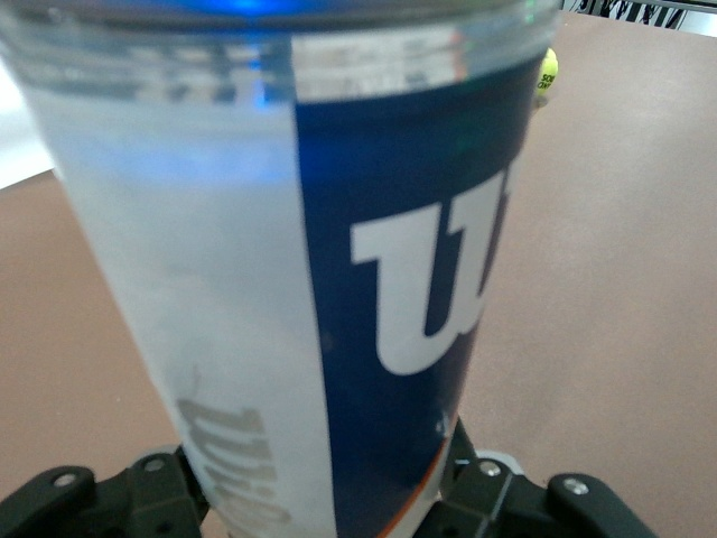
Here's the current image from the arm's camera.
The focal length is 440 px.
- Taking 9cm as the threshold, is the spot at pixel 413,79 beyond it from the camera?
[A] Yes [B] No
- B
- closer one? the spot at pixel 540,133 / the spot at pixel 501,308
[A] the spot at pixel 501,308 [B] the spot at pixel 540,133
- A
- What's the camera's distance to the spot at pixel 363,186?
[A] 10.9cm [B] 3.7cm [C] 18.8cm [D] 6.4cm
- D
- From the camera, how far is the spot at pixel 118,198?
[A] 12.9cm [B] 6.4cm
- B
- Find the distance between the spot at pixel 463,102 and the camera.
[A] 12.7cm [B] 3.3cm [C] 6.4cm
- C
